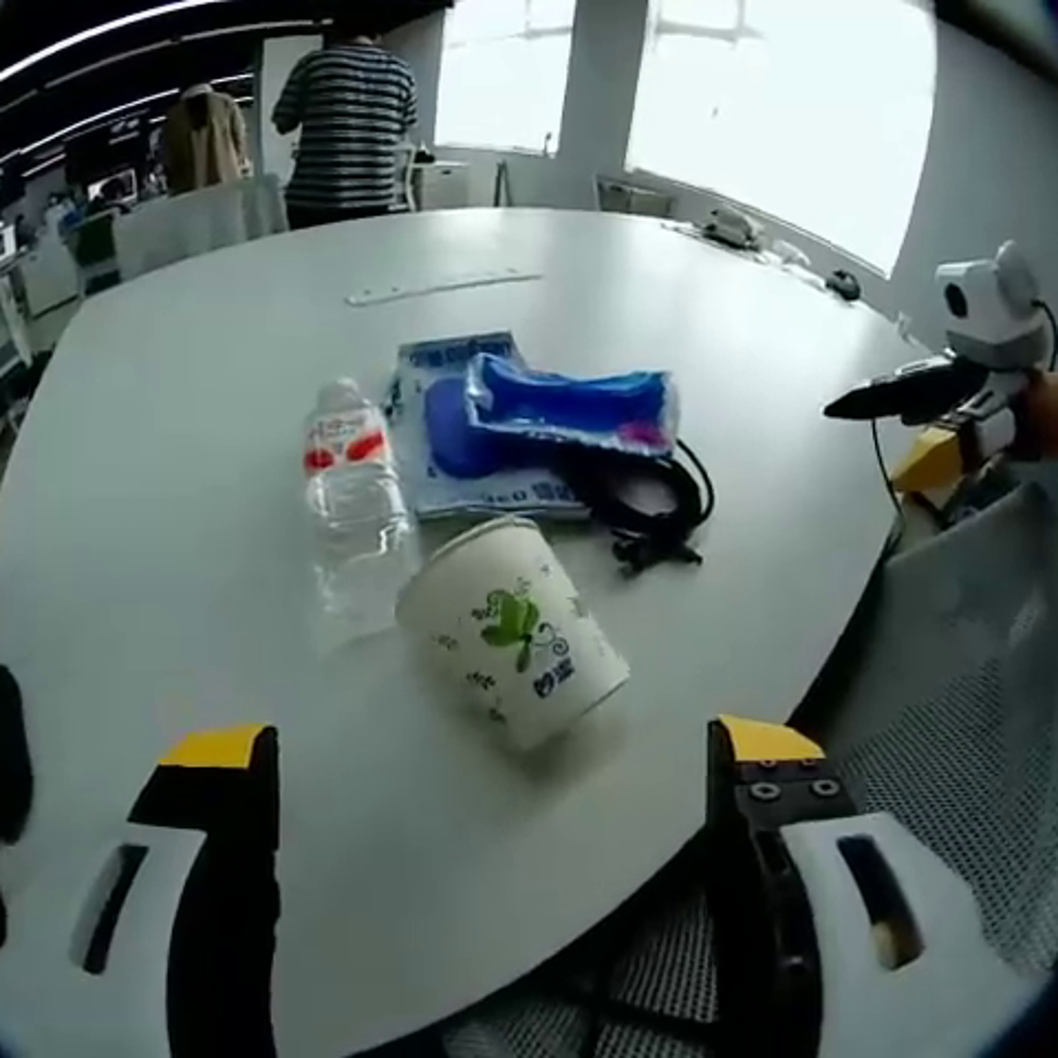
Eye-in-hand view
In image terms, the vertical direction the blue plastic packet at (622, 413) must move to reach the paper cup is down.
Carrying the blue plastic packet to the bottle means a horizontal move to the left in the frame.
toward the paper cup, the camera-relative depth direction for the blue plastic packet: closer
